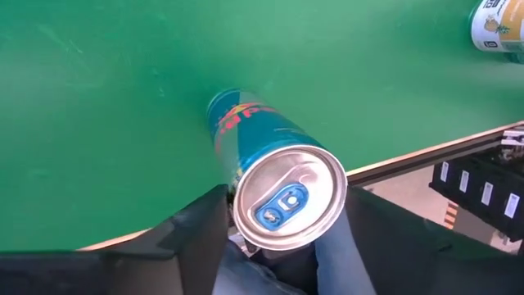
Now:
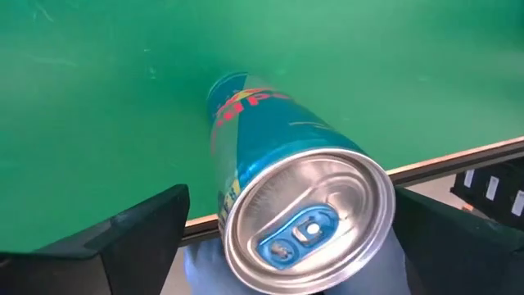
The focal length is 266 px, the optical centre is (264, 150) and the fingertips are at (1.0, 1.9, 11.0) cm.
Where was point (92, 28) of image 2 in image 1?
[111, 57]
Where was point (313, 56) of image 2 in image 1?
[294, 73]
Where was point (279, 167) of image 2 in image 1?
[267, 158]
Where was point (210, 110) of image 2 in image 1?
[211, 120]
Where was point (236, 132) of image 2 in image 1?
[236, 137]
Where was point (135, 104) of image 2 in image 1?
[147, 117]
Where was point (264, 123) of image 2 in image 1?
[255, 130]
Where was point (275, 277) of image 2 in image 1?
[268, 237]
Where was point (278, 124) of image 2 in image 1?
[266, 130]
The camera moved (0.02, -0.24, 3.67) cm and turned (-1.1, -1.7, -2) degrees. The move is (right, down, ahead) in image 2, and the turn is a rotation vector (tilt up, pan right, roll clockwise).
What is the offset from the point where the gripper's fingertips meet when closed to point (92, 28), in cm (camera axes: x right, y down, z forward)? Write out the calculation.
In image 1: (111, 57)
Lens distortion: small
Corrected for the turn = (111, 57) rotated by (1.1, 1.7, 2) degrees = (124, 48)
Disparity in x = 124 - 92 = 32 px
Pixels from centre = 124 - 264 = -140 px
Depth = (focal length * move right - pixels from centre * move ahead) / disparity = (266 * 0.02 - (-140) * 3.67) / 32 = (5.32 - (-513.8)) / 32 = 519.12 / 32 = 16.2 cm
Right of the camera = (x - centre x) * depth / focal length = (92 - 264) * 16.2 / 266 = -10.5 cm
Down from the camera = (y - centre y) * depth / focal length = (28 - 150) * 16.2 / 266 = -7.4 cm
Offset = (right, down, depth) - fingertips = (-10.5, -7.4, 16.2) - (1.0, 1.9, 11.0) = (-11.5, -9.3, 5.2) cm
Is that point where the fingertips would close? no
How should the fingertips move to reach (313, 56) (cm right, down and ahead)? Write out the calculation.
In image 1: (294, 73)
Lens distortion: small, but the parallax is too slight for a reliable depth
Estimated depth ≈ 19.6 cm
Right of the camera = (x - centre x) * depth / focal length = (313 - 264) * 19.6 / 266 = 3.6 cm
Down from the camera = (y - centre y) * depth / focal length = (56 - 150) * 19.6 / 266 = -6.9 cm
Offset = (right, down, depth) - fingertips = (3.6, -6.9, 19.6) - (1.0, 1.9, 11.0) = (2.6, -8.8, 8.6) cm
Is that point where the fingertips would close? no
